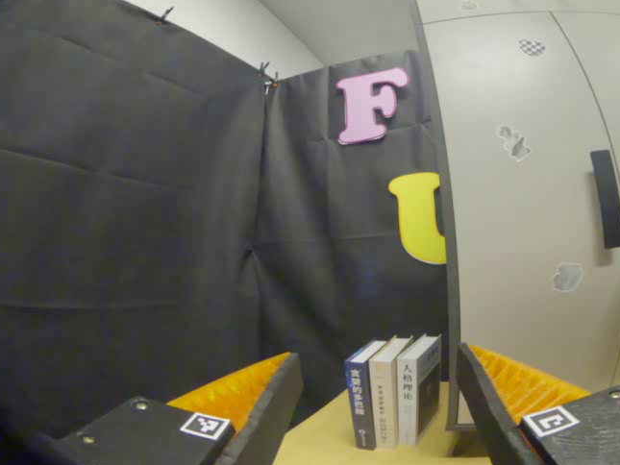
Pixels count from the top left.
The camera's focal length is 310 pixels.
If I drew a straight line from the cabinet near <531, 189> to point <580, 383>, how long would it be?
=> 36.1 centimetres
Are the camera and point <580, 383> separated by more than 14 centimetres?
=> Yep
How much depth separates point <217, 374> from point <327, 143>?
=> 22.9 centimetres
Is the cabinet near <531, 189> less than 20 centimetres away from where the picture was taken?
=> Nope
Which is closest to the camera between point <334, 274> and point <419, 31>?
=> Point <419, 31>
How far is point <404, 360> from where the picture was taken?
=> 49.6 centimetres
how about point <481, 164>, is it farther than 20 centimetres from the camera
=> Yep
